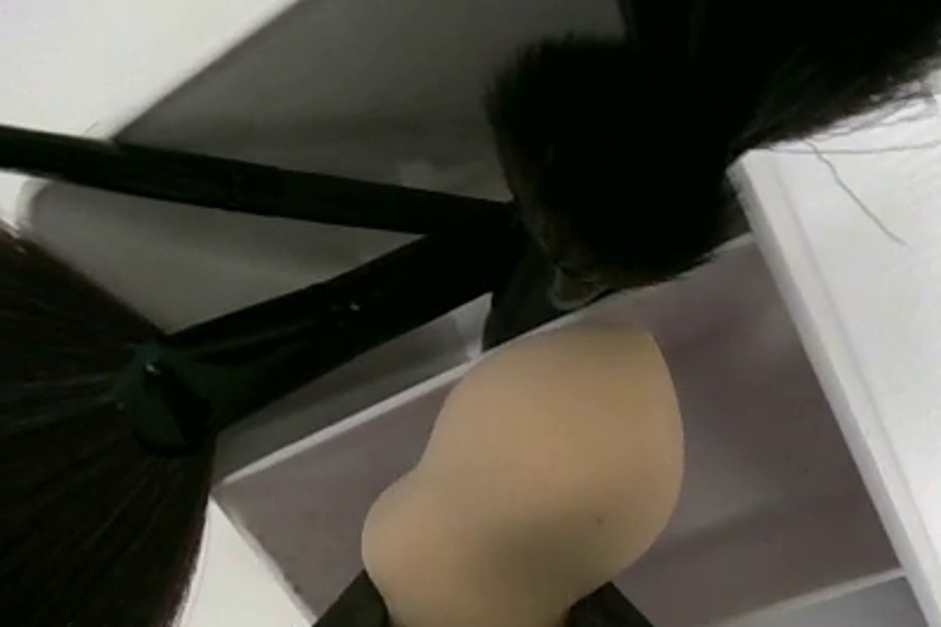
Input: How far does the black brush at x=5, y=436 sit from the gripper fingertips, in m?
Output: about 0.072 meters
